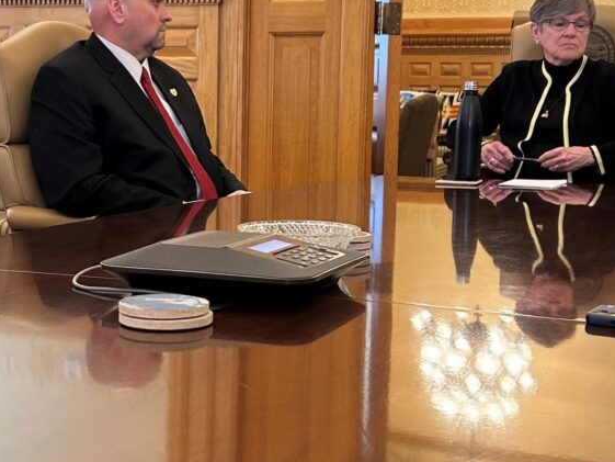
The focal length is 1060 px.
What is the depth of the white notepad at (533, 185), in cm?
243.2
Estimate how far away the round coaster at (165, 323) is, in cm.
88.1
